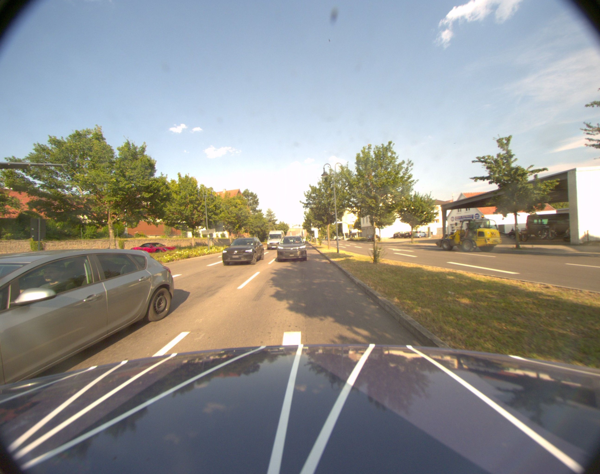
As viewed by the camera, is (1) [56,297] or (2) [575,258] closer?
(1) [56,297]

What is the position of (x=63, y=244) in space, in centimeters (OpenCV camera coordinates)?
(-2272, 54, 2013)

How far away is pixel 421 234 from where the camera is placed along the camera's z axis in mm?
42263

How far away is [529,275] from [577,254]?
8.80 meters

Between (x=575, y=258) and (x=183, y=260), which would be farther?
(x=183, y=260)

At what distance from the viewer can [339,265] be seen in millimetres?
10686

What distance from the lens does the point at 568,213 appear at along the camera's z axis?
48.0 feet

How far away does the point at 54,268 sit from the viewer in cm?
267

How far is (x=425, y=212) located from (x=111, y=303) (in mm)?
29988

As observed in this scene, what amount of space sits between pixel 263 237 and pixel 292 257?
59594mm

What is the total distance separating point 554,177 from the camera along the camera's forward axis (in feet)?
51.1

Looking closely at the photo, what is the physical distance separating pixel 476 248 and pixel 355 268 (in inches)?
405

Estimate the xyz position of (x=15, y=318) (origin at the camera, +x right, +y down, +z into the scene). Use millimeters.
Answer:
(-2766, 767, 2039)

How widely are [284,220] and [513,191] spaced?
5895 centimetres

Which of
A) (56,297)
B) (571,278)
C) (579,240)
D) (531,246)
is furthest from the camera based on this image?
(531,246)

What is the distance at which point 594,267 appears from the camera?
8.36 m

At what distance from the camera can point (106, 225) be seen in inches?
495

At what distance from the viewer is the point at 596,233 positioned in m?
14.2

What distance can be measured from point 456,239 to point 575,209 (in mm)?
7219

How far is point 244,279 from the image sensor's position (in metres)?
8.53

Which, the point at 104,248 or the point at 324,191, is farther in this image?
the point at 104,248

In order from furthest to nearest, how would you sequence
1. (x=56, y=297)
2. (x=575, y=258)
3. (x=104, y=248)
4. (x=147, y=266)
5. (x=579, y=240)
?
(x=104, y=248)
(x=579, y=240)
(x=575, y=258)
(x=147, y=266)
(x=56, y=297)

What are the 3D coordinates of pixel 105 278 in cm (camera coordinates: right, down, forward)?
(-312, 63, 336)
